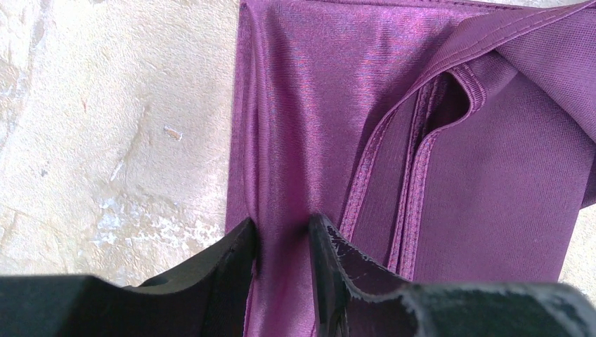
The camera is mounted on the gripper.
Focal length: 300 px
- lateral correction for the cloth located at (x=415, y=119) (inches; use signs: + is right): 2.3
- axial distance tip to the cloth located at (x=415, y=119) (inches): 1.0
